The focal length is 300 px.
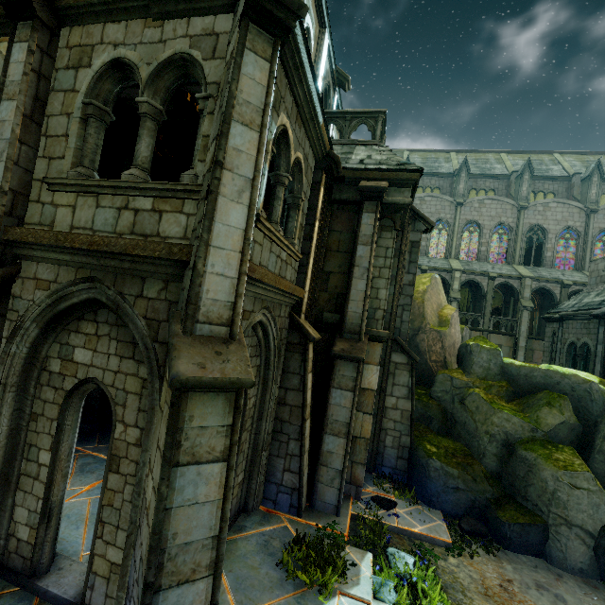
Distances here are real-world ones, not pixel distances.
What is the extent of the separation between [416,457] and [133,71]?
10326 millimetres

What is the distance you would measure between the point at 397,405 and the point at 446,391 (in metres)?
2.28

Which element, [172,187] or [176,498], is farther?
[172,187]

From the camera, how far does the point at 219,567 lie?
9.89 feet

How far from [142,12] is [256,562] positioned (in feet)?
28.6

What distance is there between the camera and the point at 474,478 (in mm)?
7918

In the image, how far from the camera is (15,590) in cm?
418

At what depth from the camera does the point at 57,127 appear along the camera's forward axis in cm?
441

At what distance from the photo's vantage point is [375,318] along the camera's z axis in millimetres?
8047

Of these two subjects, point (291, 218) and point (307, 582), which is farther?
point (291, 218)

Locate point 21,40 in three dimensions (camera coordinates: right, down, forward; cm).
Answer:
(-403, -376, 434)

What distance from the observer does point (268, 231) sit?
4.94 m

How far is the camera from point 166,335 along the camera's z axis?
3693 mm

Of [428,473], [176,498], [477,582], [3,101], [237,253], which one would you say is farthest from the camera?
[428,473]

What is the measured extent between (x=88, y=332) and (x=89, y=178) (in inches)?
87.3

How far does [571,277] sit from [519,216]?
25.4 ft

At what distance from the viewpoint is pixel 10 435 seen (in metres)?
4.38

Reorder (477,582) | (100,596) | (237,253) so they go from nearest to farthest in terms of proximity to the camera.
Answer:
1. (237,253)
2. (100,596)
3. (477,582)

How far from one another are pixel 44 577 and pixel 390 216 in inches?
371

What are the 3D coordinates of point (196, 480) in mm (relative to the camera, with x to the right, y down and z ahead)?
(-1052, 1763, 2992)

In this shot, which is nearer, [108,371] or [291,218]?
[108,371]

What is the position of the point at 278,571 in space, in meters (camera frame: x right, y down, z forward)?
(-0.41, 4.57, 5.14)

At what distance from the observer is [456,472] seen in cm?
800
